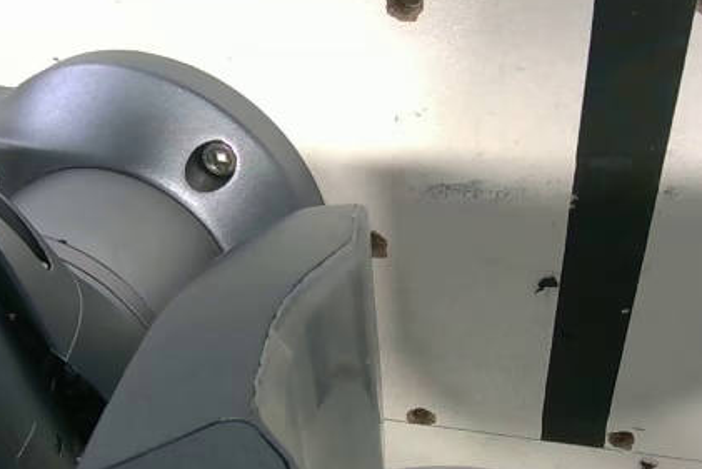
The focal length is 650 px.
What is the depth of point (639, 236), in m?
0.17
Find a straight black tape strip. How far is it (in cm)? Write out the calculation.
Position in the image: (627, 171)
Edge pixels: (574, 180), (655, 197)
Apparent size = √((655 - 574)² + (197 - 180)²) = 83 px
Real size ≈ 2.0 cm
Depth = focal length × real size / apparent size = 650 × 2.0 / 83 = 15.7 cm
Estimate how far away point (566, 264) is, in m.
0.18
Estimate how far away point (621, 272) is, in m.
0.17
